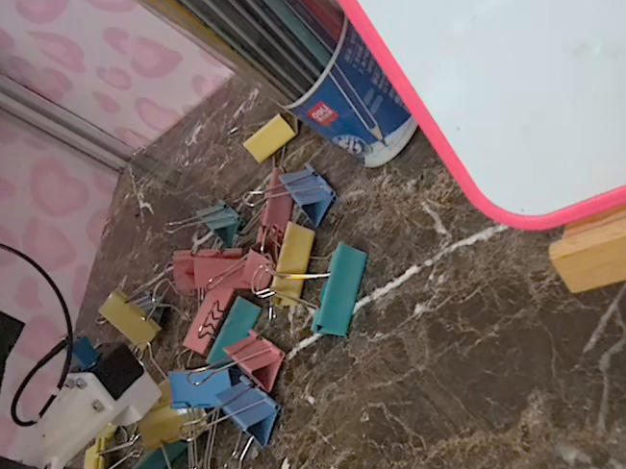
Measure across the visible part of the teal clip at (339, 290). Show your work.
Actual size: about 5.2 cm
Opposite edges: (328, 333), (352, 247)
Size in the image = sqrt((352 - 328)^2 + (333 - 247)^2) = 89 px
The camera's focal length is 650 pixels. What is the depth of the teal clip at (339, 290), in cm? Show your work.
Depth = focal length * actual size / size in the image = 650 * 5.2 / 89 = 38.0 cm
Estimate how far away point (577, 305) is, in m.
0.28
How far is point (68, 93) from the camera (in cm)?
79.3
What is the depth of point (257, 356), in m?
0.43
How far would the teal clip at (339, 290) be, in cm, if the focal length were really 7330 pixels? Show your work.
Depth = focal length * actual size / size in the image = 7330 * 5.2 / 89 = 428.3 cm
